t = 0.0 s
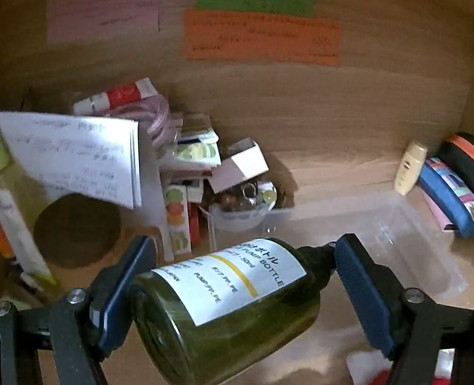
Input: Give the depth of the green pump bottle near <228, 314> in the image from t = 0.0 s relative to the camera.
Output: 7.8 centimeters.
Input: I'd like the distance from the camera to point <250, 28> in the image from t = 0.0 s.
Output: 27.0 centimeters.
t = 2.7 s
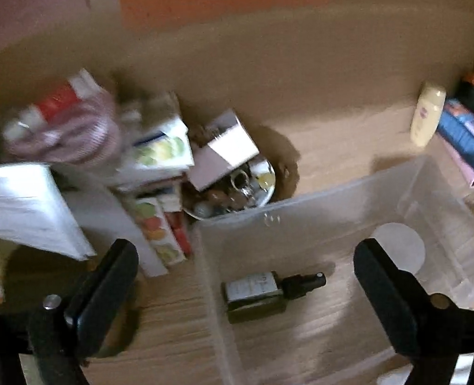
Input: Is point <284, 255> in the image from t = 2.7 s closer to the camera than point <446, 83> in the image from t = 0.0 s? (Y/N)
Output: Y.
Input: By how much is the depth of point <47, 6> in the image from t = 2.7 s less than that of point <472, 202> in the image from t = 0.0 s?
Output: 17.3 centimeters.
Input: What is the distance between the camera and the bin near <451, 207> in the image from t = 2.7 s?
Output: 22.8 centimeters.
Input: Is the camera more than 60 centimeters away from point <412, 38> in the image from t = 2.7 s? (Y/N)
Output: N.
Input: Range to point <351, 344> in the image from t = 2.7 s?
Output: 21.2 centimeters.
